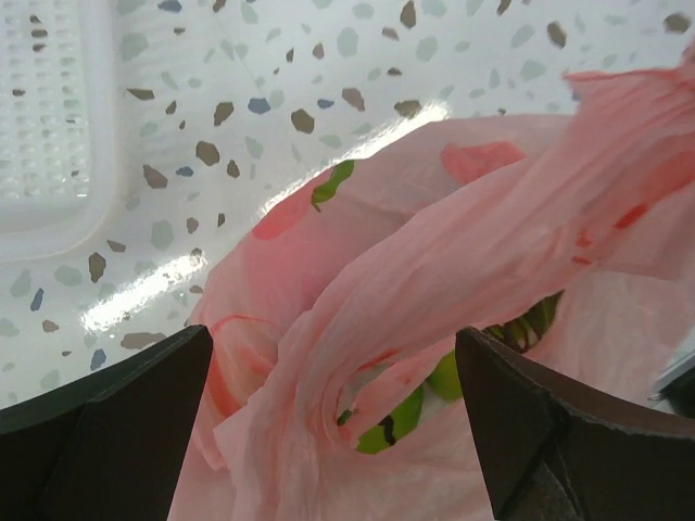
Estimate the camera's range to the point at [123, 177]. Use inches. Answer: 11.5 inches
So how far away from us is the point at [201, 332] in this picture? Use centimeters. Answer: 13.9 centimeters
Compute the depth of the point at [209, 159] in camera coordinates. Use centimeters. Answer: 29.8 centimeters
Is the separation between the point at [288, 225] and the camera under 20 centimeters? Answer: no
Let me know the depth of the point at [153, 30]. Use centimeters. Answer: 29.2 centimeters
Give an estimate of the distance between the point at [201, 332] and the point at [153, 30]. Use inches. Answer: 10.1 inches
